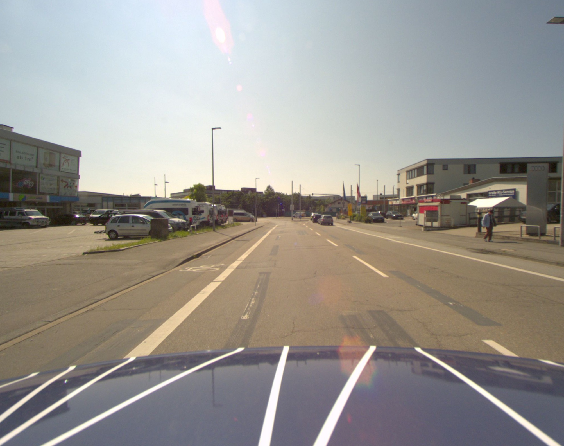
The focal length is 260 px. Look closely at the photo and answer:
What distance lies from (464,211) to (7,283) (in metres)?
28.5

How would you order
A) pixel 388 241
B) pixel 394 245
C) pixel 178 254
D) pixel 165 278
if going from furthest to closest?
pixel 388 241
pixel 394 245
pixel 178 254
pixel 165 278

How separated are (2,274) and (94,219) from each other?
29631 millimetres

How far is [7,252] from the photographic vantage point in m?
12.8

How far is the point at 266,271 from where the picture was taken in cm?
781

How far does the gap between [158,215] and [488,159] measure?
5377 cm

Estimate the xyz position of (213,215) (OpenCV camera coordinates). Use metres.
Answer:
(-5.99, -0.69, 22.71)

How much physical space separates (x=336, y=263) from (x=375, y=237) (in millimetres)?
10533

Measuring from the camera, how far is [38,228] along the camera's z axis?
28.6m

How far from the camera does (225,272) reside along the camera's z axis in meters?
7.82

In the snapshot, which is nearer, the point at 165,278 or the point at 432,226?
the point at 165,278

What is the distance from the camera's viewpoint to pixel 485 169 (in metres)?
44.8

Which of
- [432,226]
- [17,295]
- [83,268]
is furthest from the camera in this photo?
[432,226]

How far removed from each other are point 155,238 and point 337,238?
433 inches

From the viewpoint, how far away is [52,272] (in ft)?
25.1

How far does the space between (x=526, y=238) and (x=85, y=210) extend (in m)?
58.8

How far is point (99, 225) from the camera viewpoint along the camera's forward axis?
1325 inches

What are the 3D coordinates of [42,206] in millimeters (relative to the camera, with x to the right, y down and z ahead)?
(-32581, -2254, 35636)

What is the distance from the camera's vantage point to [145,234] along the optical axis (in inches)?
662

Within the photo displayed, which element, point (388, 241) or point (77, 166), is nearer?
point (388, 241)

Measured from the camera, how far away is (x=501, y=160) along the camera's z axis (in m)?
44.6

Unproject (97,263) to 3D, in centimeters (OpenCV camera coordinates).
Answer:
(-615, 136, 873)
